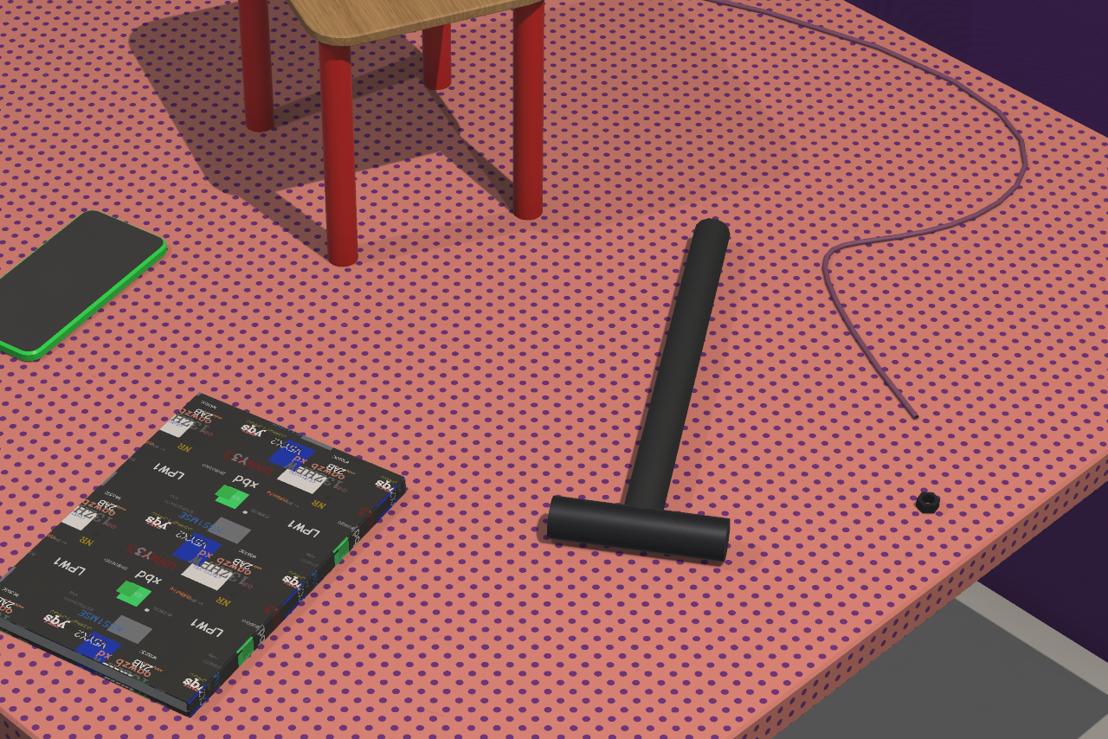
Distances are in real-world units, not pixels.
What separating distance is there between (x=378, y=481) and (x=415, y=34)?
517mm

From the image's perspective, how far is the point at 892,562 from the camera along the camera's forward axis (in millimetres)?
2057

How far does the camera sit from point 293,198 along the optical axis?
233.8 cm

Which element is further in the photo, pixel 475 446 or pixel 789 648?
pixel 475 446

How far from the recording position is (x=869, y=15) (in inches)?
99.27

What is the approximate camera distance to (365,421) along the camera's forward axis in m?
2.154

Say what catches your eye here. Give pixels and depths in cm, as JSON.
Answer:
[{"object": "nut", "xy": [926, 499], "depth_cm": 209.8}, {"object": "book", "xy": [193, 552], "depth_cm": 203.9}]

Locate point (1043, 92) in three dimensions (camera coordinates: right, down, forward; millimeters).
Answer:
(405, -230, 2766)

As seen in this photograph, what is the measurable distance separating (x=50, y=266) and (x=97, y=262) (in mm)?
31

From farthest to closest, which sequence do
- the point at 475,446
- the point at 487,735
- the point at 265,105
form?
the point at 265,105
the point at 475,446
the point at 487,735

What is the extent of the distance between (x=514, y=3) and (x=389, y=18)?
0.085 metres

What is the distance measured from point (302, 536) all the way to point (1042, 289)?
1.818 ft

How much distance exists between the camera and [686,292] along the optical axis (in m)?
2.222

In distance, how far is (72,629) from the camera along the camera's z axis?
1.987 metres

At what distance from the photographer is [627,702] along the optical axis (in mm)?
1962

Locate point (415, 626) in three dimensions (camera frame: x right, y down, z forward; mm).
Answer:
(-84, 155, 2009)

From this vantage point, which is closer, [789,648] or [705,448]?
[789,648]

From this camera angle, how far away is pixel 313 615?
79.37 inches
